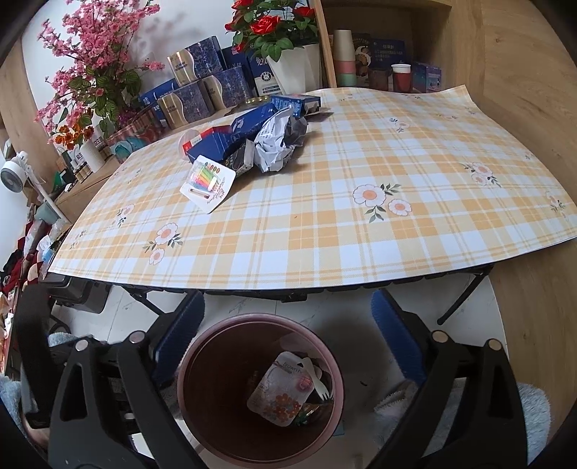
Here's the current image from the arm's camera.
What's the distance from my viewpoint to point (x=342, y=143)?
33.6 cm, roughly.

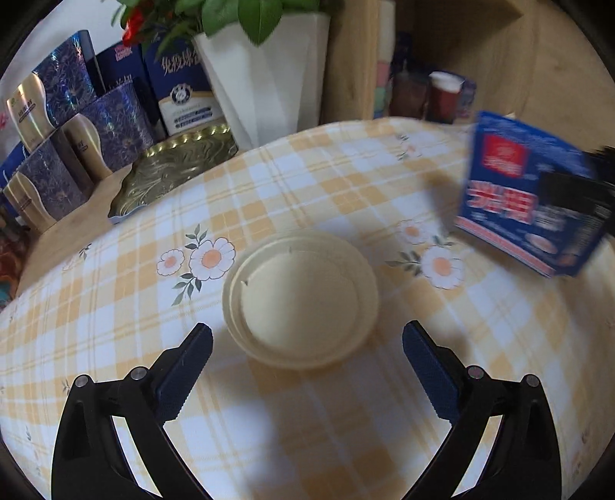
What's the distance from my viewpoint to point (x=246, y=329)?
13.8 cm, roughly.

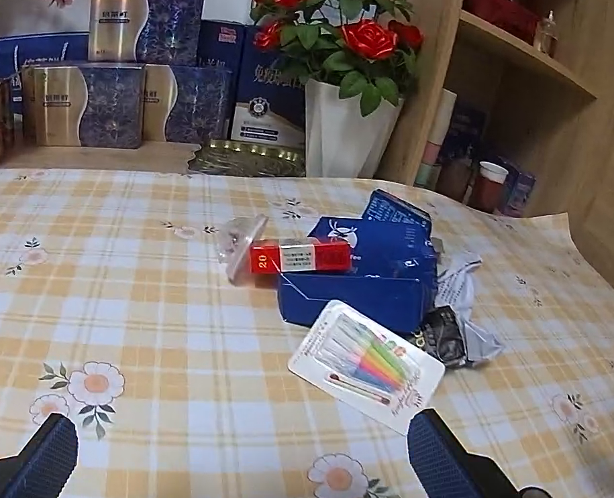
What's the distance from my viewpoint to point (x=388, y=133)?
71.1 cm, roughly.

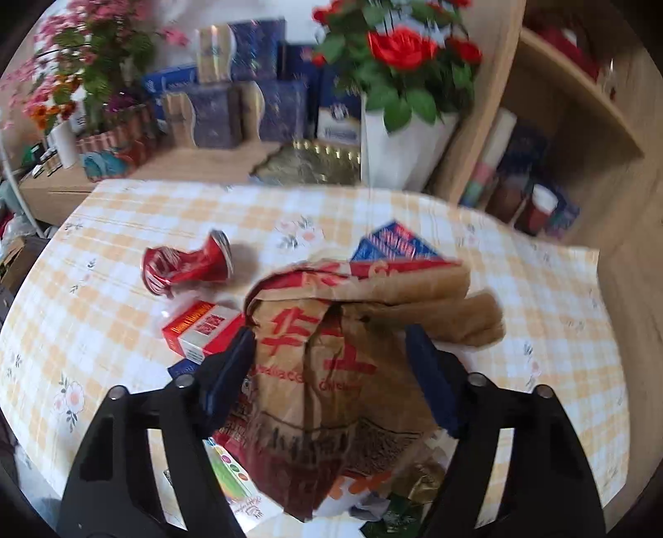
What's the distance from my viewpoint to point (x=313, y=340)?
10.0 cm, roughly.

